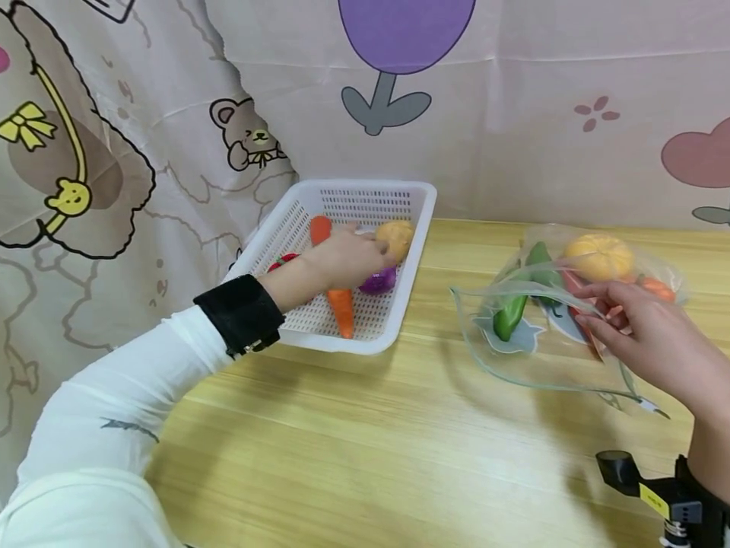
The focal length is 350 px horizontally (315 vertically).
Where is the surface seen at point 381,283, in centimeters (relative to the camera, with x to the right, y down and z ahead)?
(2.5, 1.6, 53.5)

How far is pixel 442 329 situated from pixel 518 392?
0.132 metres

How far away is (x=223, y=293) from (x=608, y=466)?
0.367m

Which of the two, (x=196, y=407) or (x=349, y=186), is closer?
(x=196, y=407)

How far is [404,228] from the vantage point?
0.571 m

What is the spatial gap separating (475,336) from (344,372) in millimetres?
188

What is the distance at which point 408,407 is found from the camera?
0.438 metres

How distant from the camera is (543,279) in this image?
49.6cm

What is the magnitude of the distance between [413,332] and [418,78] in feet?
1.217

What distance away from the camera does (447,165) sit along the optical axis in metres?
0.536

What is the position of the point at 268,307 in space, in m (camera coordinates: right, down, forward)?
(-0.087, 0.034, 0.315)

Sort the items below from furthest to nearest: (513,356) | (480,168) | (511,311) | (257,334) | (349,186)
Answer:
(349,186) → (480,168) → (511,311) → (513,356) → (257,334)

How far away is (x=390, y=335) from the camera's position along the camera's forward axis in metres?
0.403

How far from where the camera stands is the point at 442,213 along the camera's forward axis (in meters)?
0.643

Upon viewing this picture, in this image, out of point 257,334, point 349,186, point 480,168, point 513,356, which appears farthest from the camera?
point 349,186

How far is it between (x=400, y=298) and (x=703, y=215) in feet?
1.602

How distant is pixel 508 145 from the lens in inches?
18.76

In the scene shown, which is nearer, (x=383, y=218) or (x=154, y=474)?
(x=154, y=474)

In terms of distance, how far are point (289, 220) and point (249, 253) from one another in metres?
0.111

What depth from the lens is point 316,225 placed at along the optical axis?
25.86 inches

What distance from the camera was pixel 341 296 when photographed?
528 millimetres

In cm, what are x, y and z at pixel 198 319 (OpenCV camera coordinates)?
(-13.9, 4.2, 29.8)

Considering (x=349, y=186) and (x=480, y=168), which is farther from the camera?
(x=349, y=186)
